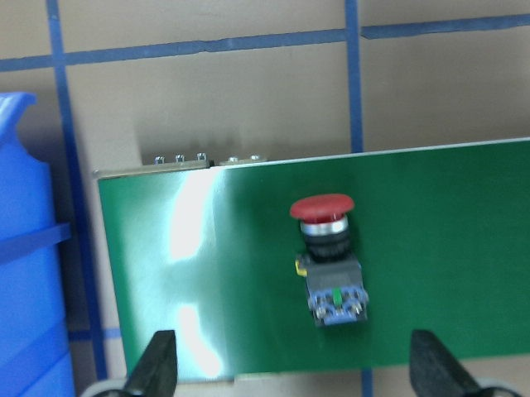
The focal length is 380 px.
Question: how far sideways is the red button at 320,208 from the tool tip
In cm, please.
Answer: 2.2 centimetres to the right

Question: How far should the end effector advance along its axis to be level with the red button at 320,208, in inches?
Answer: 3.4 inches

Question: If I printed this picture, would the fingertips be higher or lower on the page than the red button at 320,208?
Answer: lower

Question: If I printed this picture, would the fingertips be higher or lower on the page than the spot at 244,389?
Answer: higher

